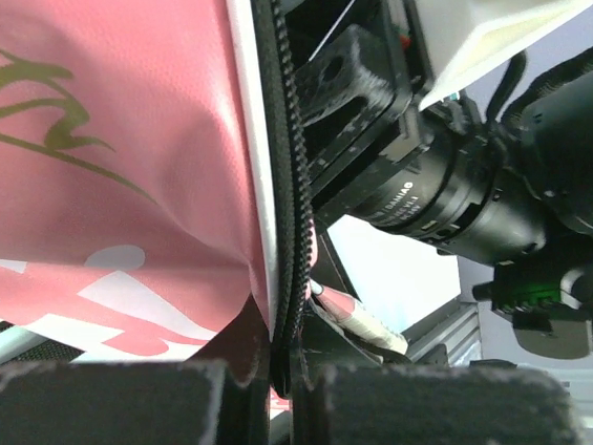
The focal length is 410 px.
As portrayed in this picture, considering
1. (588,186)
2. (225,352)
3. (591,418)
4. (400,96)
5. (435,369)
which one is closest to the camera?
(435,369)

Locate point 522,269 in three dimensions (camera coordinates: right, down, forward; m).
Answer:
(0.106, 0.022, 0.194)

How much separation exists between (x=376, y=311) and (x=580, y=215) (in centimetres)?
38.9

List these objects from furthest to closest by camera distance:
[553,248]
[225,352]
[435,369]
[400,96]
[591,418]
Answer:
[591,418] → [553,248] → [400,96] → [225,352] → [435,369]

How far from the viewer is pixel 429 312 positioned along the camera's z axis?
2.156ft

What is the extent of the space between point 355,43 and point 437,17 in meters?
0.03

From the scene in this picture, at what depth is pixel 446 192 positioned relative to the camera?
0.525ft

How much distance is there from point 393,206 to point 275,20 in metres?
0.10

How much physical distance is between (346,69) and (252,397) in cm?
8.9

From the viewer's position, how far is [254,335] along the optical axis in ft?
0.30

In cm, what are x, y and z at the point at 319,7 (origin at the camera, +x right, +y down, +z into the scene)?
(0.8, -7.3, 14.1)

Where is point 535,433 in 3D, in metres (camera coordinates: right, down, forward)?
(0.018, 0.016, 0.031)

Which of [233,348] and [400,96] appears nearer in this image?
[233,348]

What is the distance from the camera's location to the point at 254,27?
70 millimetres

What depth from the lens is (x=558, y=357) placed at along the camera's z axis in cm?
20.5

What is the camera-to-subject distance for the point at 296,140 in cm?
7.9

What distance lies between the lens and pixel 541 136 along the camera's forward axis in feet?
0.49

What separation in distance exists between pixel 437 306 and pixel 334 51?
642mm

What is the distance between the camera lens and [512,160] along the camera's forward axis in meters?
0.16

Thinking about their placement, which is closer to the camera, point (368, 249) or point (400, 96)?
point (400, 96)

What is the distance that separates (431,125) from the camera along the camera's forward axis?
6.15 inches

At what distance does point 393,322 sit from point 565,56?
55.8 cm

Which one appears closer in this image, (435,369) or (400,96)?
(435,369)
